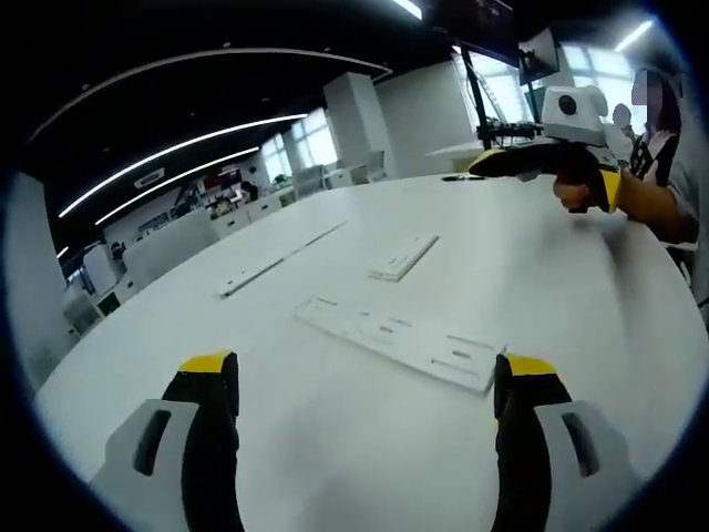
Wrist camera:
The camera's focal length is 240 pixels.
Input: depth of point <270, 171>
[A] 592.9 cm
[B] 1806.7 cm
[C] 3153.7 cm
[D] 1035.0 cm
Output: [A]
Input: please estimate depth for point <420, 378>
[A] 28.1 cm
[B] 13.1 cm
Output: [B]
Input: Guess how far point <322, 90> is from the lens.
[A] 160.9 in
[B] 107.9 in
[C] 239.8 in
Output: [A]
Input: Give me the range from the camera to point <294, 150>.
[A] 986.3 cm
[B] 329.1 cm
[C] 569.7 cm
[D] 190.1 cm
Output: [C]
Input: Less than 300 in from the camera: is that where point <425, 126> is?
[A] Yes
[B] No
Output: [A]
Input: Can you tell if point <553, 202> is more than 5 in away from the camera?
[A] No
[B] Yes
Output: [B]
